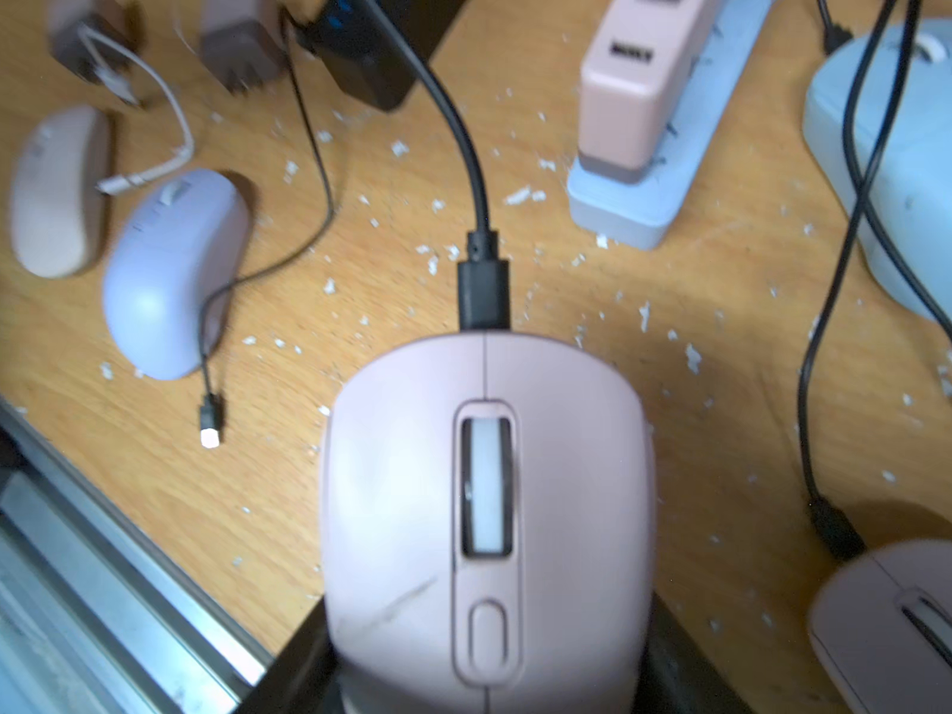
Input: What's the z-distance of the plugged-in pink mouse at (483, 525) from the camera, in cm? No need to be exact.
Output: About 6cm from the camera.
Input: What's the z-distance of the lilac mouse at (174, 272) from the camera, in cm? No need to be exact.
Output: About 20cm from the camera.
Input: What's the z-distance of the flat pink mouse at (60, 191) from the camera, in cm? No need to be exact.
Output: About 24cm from the camera.
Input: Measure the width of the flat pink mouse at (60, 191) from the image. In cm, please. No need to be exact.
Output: I'd estimate 5cm.
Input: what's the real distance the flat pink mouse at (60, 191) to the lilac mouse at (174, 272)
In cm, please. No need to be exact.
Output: 12cm
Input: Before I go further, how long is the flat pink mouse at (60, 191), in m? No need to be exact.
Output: That's around 0.10m.
